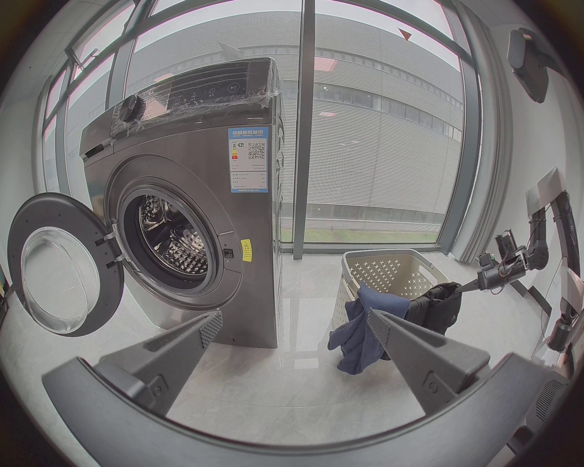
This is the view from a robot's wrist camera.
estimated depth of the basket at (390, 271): 627 millimeters
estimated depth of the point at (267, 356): 517 millimeters
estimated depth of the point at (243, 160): 244 millimeters
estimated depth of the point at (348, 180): 1027 millimeters
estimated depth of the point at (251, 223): 295 millimeters
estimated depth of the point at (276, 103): 219 millimeters
